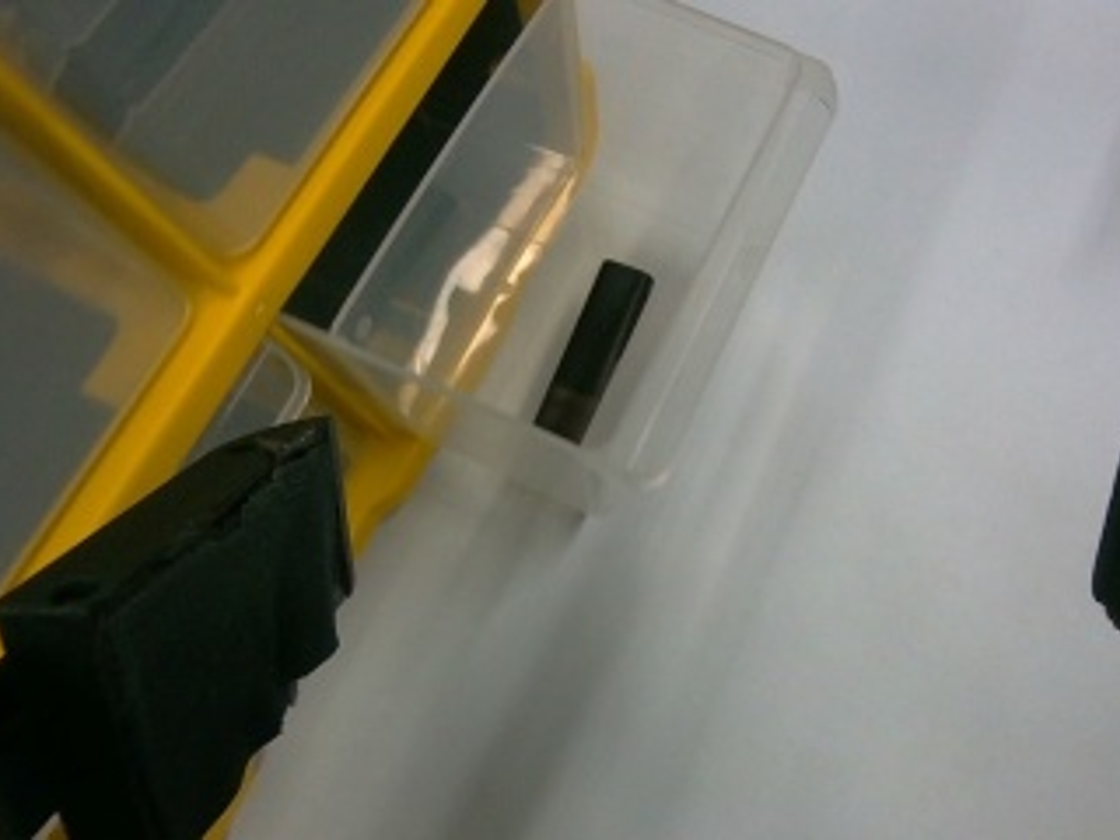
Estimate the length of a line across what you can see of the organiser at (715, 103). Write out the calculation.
Physical span ≈ 8.2 cm
Opposite edges: (438, 166), (741, 305)
Apparent span = √((741 − 438)² + (305 − 166)²) = 333 px
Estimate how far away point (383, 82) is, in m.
0.166
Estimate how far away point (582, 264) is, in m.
0.285
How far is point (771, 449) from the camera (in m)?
0.264
